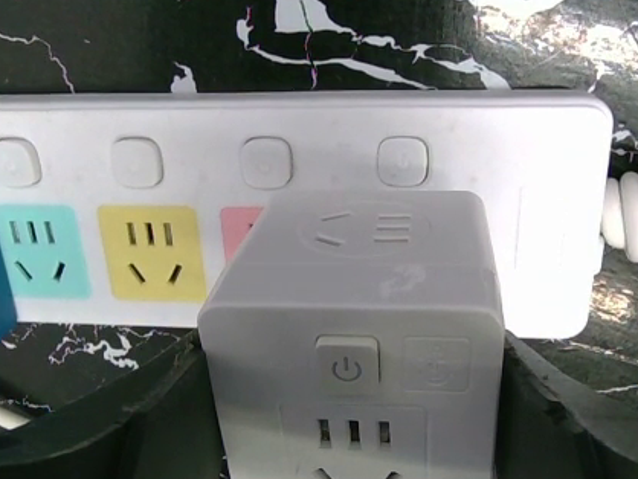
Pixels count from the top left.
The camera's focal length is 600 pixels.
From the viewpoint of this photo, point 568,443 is 8 cm away.
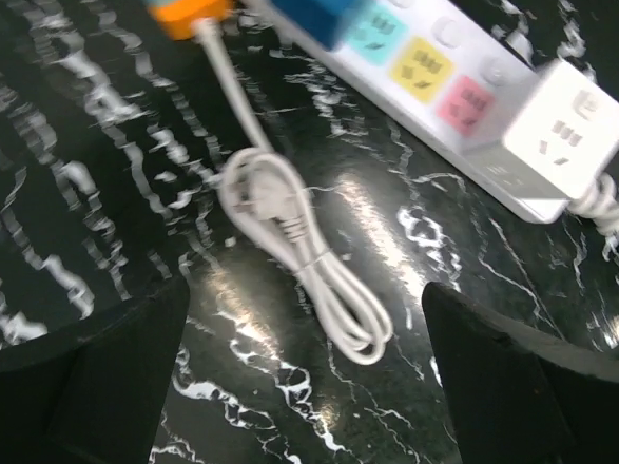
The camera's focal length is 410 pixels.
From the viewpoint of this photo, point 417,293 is 33 cm away.
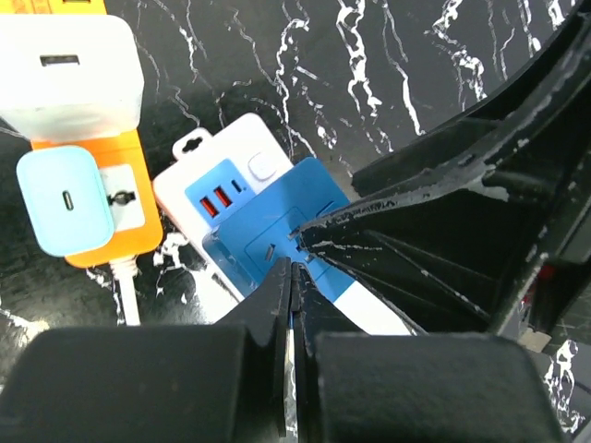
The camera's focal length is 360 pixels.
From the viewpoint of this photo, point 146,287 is 22 cm away.
